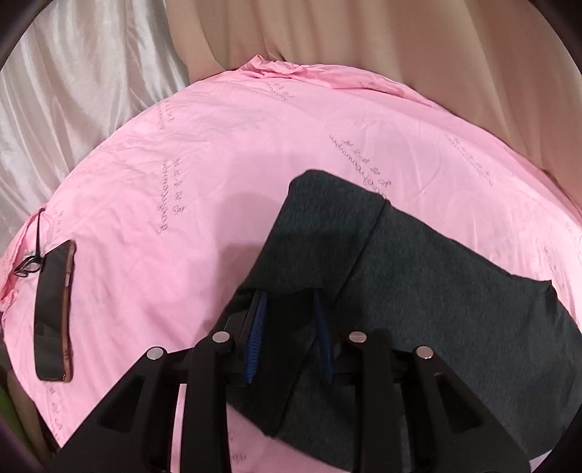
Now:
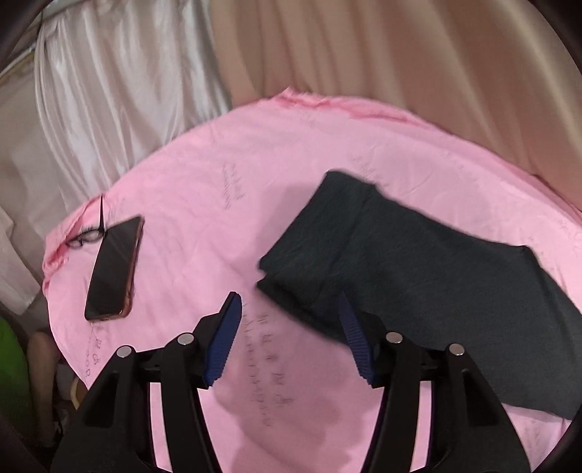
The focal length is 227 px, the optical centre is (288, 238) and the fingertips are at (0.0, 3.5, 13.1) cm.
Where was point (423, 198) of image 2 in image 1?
[436, 201]
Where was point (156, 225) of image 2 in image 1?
[84, 255]
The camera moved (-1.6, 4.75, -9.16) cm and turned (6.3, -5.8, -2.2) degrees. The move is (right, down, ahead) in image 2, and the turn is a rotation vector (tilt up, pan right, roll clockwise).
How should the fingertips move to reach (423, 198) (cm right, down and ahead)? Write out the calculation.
Match in image 1: (436, 201)
Lens distortion: noticeable, but triangulation still works here
With the camera's turn undone = (436, 201) rotated by (-6.3, 5.8, 2.2) degrees = (470, 231)
Parallax in x = 470 − 423 = 47 px
Pixels from centre = 470 − 288 = 182 px
Depth = (focal length × move right − pixels from centre × move ahead) ÷ parallax = (227 × (-1.6) − 182 × (-9.16)) ÷ 47 = (-363.2 − (-1667.12)) ÷ 47 = 1303.92 ÷ 47 = 27.7 cm
Right of the camera ≈ 19.3 cm
Down from the camera ≈ -5.7 cm
From the fingertips = (right, down, depth) − fingertips = (19.3, -5.7, 27.7) − (0.0, 3.5, 13.1) = (19.3, -9.2, 14.6) cm
Would closing now pinch that exact spot? no
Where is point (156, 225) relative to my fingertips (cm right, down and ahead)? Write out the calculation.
Match in image 1: (84, 255)
Lens distortion: too large to triangulate
Depth ≈ 28.2 cm
Right of the camera ≈ -18.8 cm
Down from the camera ≈ -1.9 cm
From the fingertips = (right, down, depth) − fingertips = (-18.8, -1.9, 28.2) − (0.0, 3.5, 13.1) = (-18.8, -5.4, 15.1) cm
Would closing now pinch that exact spot? no
